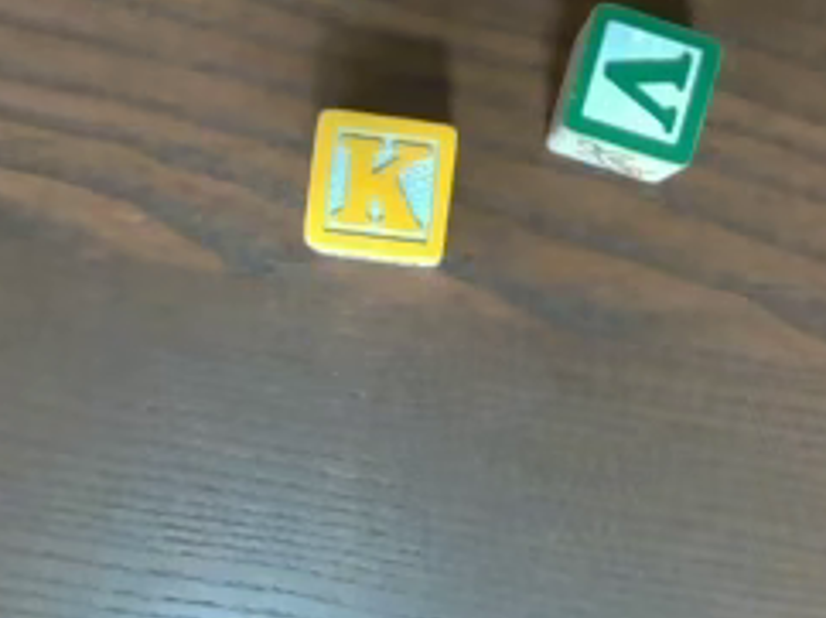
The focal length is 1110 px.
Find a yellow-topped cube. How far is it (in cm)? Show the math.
Location: (380, 165)
Edge pixels: (371, 257), (391, 118)
Span in pixels = √((391 − 371)² + (257 − 118)²) = 140 px
Physical span ≈ 3.0 cm
Depth = focal length × physical span / span in pixels = 1110 × 3.0 / 140 = 23.8 cm
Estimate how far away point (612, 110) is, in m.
0.245
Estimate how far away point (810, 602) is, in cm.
28.0
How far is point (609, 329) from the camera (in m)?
0.275
